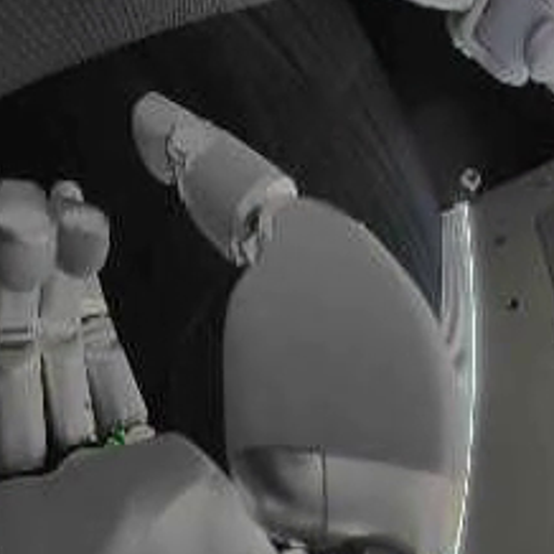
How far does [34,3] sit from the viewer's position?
15.4 centimetres

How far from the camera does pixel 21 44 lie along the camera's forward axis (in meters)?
0.176

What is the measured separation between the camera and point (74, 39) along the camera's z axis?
234 millimetres

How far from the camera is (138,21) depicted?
0.307 metres

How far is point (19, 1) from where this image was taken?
0.140 meters
